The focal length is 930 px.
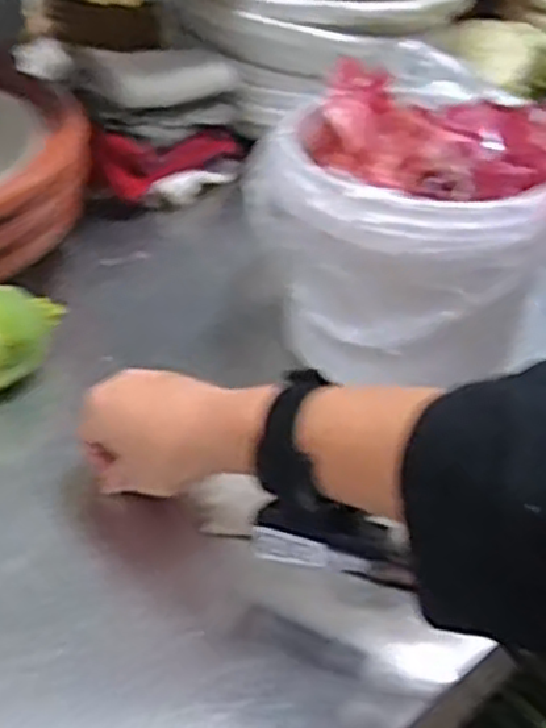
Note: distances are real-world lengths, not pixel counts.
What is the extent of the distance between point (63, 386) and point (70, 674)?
0.816ft

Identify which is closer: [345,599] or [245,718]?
[245,718]

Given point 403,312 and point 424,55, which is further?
point 424,55

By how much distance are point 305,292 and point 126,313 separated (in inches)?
7.04

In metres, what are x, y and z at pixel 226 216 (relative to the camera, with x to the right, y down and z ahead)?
(-0.044, -0.138, 0.867)

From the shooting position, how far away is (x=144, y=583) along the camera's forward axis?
1.716ft

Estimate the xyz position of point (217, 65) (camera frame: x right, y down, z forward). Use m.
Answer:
(-0.053, -0.281, 0.871)

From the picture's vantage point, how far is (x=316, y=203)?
0.59 metres

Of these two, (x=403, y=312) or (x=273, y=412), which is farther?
(x=403, y=312)

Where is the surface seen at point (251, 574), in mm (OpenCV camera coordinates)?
(-12, 118, 527)

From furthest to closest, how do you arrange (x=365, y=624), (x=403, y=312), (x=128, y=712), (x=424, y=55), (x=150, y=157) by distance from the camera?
(x=150, y=157), (x=424, y=55), (x=403, y=312), (x=365, y=624), (x=128, y=712)

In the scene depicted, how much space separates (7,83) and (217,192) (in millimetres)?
218

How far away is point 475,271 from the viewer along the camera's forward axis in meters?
0.59

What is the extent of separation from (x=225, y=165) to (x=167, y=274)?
185 mm

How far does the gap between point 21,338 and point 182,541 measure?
18.9 centimetres

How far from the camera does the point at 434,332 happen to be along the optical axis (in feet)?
2.04

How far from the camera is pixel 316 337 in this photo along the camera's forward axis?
25.98 inches

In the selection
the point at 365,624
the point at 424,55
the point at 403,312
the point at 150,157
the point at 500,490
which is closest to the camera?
the point at 500,490

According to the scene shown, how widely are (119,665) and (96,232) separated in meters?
0.47

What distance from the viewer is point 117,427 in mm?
513

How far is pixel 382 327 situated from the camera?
62.4cm

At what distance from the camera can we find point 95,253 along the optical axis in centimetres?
81.5

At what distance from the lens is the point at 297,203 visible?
0.60 meters
